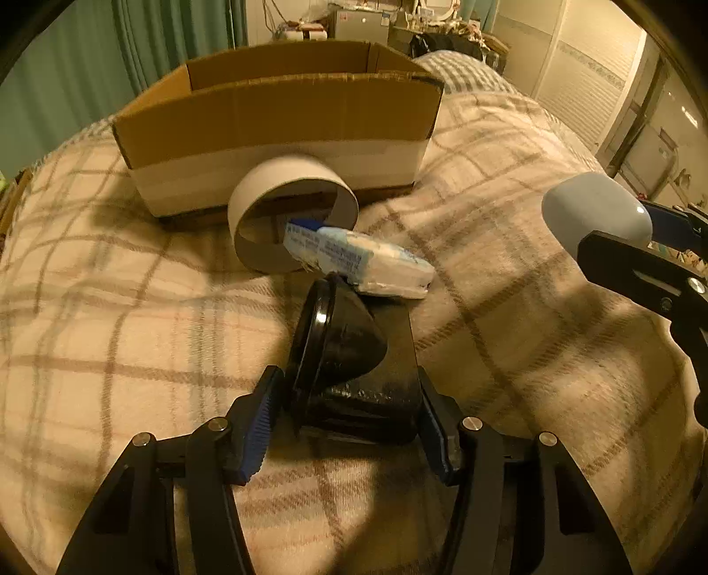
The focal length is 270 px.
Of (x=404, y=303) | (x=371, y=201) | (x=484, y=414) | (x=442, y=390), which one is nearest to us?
(x=484, y=414)

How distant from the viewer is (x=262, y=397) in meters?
0.09

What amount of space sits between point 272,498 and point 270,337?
0.08 metres

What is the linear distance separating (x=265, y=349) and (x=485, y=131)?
11.13 inches

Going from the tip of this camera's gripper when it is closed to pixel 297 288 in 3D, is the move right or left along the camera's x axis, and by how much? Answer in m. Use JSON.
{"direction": "left", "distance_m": 0.028}

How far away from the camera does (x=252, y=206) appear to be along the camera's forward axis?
13.8 cm

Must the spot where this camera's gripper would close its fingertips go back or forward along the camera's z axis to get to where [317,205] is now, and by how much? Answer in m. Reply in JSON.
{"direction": "forward", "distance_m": 0.068}

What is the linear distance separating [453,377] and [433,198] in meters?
0.14

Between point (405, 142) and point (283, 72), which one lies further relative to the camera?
point (283, 72)

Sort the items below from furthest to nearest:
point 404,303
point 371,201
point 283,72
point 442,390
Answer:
1. point 283,72
2. point 371,201
3. point 404,303
4. point 442,390

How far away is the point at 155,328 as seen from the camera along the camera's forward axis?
0.11 m

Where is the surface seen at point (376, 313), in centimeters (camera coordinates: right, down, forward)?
(1.4, 0.4, 11.6)

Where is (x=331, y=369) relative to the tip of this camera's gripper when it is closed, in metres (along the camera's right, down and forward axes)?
(-0.004, -0.013, -0.044)

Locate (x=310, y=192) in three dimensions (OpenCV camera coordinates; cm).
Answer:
(-2.4, -7.9, 18.3)

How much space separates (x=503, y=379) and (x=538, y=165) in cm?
18.9

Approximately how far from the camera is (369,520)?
0.260ft

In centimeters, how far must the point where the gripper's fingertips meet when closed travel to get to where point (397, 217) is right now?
11.5

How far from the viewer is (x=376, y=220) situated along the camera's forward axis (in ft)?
0.61

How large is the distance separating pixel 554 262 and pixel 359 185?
142mm

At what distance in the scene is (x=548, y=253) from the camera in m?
0.12

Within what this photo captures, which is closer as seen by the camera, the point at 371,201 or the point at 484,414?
the point at 484,414

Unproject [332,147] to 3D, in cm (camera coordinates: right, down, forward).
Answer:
(-0.7, -9.9, 15.3)

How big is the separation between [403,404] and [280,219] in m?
0.17

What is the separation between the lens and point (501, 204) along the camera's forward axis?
14.1 cm

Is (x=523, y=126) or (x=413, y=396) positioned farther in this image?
(x=523, y=126)

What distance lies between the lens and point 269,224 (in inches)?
7.90

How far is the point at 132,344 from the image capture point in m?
0.10
